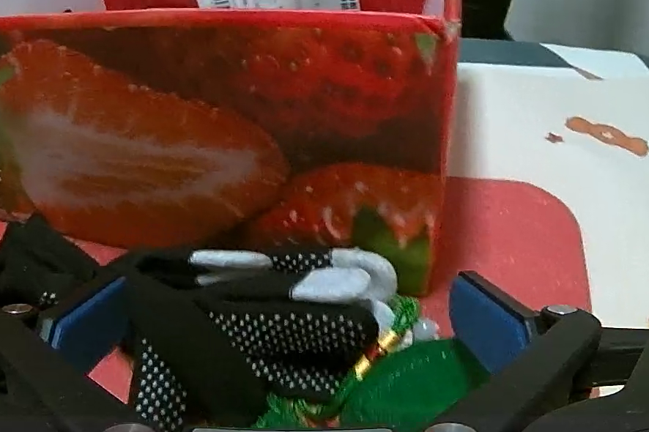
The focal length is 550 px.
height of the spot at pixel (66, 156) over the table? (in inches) Measured up from the table, the spot at pixel (66, 156) is at 2.2 in.
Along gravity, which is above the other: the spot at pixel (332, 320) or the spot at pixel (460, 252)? The one that's higher is the spot at pixel (332, 320).
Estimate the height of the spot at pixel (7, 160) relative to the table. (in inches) Measured up from the table, the spot at pixel (7, 160) is at 1.9 in.
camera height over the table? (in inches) The camera is 7.1 in above the table.
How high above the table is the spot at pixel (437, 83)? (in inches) Measured up from the table, the spot at pixel (437, 83) is at 4.0 in.
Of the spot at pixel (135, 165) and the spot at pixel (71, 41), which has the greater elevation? The one that's higher is the spot at pixel (71, 41).
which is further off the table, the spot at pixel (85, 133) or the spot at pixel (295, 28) Of the spot at pixel (85, 133) and the spot at pixel (295, 28), the spot at pixel (295, 28) is higher.
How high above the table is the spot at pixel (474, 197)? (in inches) Measured up from the table, the spot at pixel (474, 197) is at 0.0 in.
